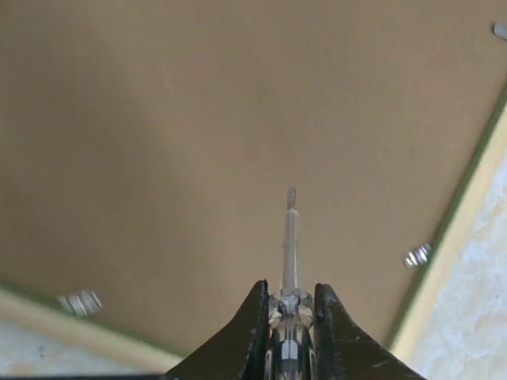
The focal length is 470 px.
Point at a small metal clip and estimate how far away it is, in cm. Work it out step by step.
Location: (81, 303)
Endpoints: (64, 309), (99, 298)
Apparent span = sqrt((99 - 64)^2 + (309 - 298)^2) = 37 px
Actual span ≈ 2.1 cm
Depth = focal length * actual span / apparent span = 470 * 2.1 / 37 = 26.7 cm
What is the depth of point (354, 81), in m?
0.306
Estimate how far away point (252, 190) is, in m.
0.299
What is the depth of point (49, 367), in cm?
27.8
